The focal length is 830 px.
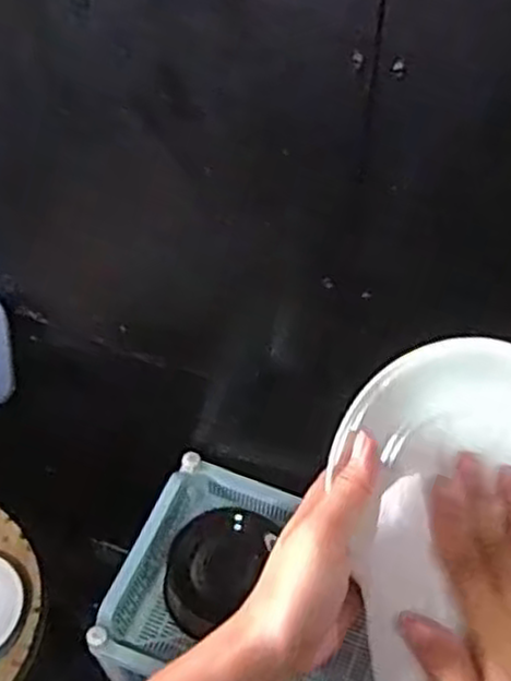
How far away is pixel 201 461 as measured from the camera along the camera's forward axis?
1.072m

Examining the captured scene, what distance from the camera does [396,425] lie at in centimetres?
38.3

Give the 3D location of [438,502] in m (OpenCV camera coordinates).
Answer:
(0.088, 0.079, 0.386)

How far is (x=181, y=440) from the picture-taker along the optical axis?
109.8cm

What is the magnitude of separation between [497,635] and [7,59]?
57.3cm

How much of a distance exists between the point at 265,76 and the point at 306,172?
0.267ft

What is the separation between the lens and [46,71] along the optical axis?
0.687 meters

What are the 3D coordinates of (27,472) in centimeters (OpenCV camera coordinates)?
(-31.3, 18.5, 113.1)

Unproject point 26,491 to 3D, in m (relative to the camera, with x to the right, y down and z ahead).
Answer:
(-0.320, 0.216, 1.147)

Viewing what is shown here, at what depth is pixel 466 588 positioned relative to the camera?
374mm

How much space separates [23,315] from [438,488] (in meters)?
0.716

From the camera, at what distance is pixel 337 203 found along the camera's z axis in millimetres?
675

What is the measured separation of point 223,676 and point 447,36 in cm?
41.4

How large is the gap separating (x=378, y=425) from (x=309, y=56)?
1.038ft

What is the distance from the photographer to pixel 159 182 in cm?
83.9

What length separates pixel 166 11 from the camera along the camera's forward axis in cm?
60.8

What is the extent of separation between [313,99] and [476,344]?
29.3 cm

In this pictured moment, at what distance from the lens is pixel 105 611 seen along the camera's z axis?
93.9 centimetres
